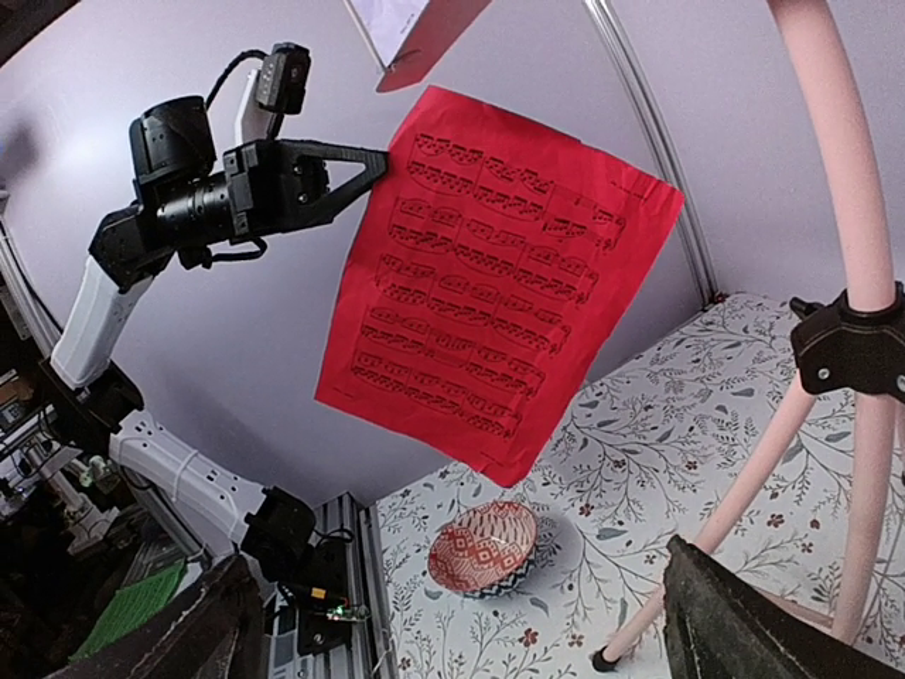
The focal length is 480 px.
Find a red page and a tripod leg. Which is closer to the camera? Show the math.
Red page: at (511, 239), depth ≈ 31.9 cm
Tripod leg: at (793, 410), depth ≈ 15.2 cm
Depths: 15.2 < 31.9
Closer: tripod leg
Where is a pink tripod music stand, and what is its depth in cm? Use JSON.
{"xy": [806, 21], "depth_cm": 9.1}
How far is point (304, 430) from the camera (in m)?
0.720
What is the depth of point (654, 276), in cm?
79.5
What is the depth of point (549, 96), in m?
0.678
